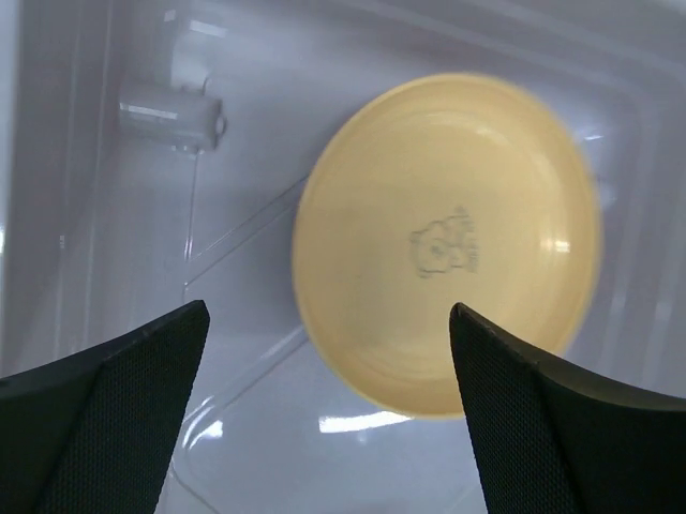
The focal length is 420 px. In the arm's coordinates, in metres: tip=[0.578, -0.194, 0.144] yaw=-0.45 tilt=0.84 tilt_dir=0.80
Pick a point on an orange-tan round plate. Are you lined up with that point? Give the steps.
Orange-tan round plate: pixel (451, 195)
Where the gripper would land, going straight down: (269, 268)
Gap right in the picture: about 0.099 m
Gap up in the picture: about 0.046 m
Picture right, in the arm's axes = (cos(yaw), sin(yaw)) = (cos(-0.45), sin(-0.45)) = (0.900, -0.435)
Picture up, in the arm's axes = (-sin(yaw), cos(yaw)) = (0.435, 0.900)
Move = gap right * picture right + gap up * picture up = 0.099 * (0.900, -0.435) + 0.046 * (0.435, 0.900) = (0.109, -0.002) m
Goal = tip + move = (0.578, -0.194) + (0.109, -0.002) = (0.687, -0.196) m
Distance to move = sqrt(0.109^2 + (-0.002)^2) = 0.109 m
Lined up (within 0.02 m)? 0.109 >= 0.02, so no
